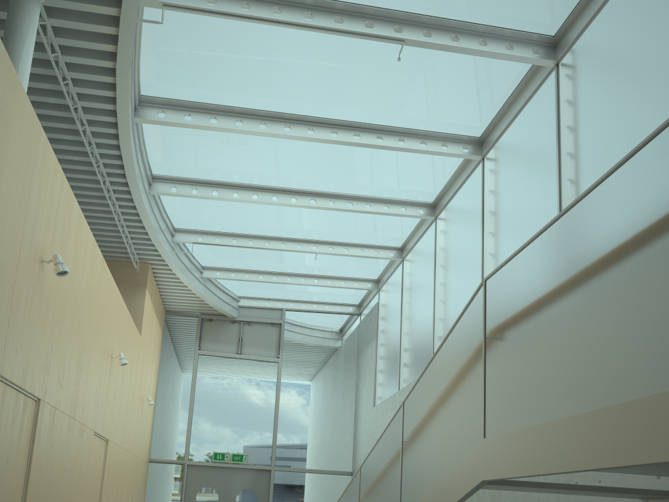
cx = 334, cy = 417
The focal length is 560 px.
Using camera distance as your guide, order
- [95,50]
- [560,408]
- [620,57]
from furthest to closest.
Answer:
[95,50] → [620,57] → [560,408]

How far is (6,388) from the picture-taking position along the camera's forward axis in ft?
14.0

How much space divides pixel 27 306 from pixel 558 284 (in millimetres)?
3998

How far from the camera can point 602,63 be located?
5070mm

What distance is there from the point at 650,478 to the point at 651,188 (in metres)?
2.58

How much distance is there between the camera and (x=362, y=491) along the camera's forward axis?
19.7ft

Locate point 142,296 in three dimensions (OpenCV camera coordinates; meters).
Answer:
(-3.50, -2.20, 10.13)

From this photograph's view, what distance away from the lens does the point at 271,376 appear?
1341 cm

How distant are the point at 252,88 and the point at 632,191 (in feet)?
18.2

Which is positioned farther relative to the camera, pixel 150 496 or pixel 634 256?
pixel 150 496

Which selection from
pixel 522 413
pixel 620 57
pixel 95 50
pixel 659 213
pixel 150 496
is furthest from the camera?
pixel 150 496

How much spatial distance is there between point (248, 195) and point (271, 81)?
234 centimetres

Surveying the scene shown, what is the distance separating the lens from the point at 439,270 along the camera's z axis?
8777mm

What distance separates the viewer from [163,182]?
8.31 metres

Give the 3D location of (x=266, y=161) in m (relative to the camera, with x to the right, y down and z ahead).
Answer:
(-0.97, -3.64, 7.88)

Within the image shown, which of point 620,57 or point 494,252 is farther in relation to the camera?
point 494,252

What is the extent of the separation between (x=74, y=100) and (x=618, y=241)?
19.6ft

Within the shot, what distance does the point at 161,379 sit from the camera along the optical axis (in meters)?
12.9

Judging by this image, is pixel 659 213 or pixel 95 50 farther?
pixel 95 50

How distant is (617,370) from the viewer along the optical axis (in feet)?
7.21

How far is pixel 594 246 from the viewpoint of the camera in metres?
2.41

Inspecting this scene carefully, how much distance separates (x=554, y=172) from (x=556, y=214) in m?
0.47

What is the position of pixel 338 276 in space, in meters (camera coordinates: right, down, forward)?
(0.08, -3.09, 12.21)
